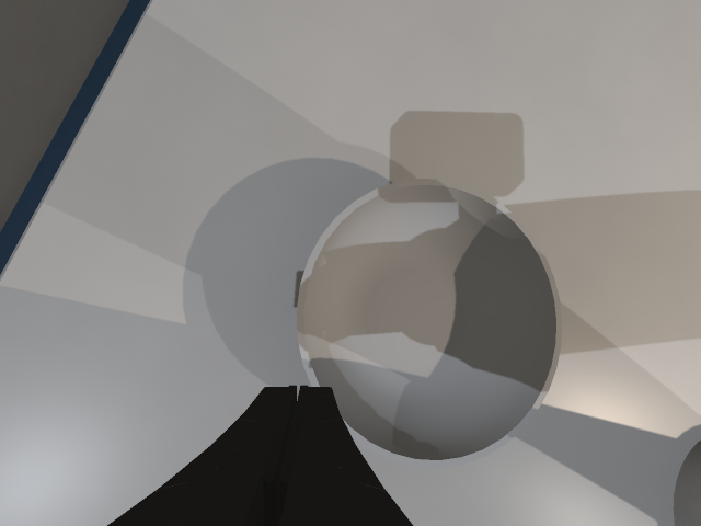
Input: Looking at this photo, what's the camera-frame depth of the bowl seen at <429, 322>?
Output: About 0.221 meters.
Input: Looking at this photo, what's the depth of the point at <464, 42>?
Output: About 0.253 meters.
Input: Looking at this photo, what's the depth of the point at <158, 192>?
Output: About 0.202 meters.
